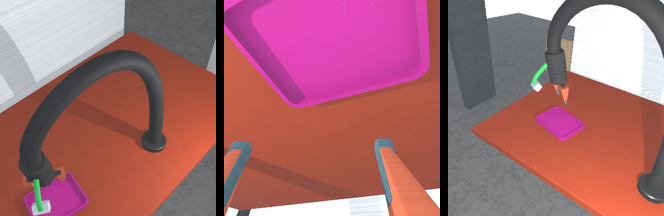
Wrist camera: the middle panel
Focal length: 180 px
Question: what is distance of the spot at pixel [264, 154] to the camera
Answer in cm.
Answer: about 38.5 centimeters

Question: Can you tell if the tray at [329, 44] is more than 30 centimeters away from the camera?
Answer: nope

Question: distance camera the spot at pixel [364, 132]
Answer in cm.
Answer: about 29.0 centimeters

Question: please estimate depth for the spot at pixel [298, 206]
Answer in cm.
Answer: about 73.9 centimeters

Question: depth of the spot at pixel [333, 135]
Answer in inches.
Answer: about 12.0 inches

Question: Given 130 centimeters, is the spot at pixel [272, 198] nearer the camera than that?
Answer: yep

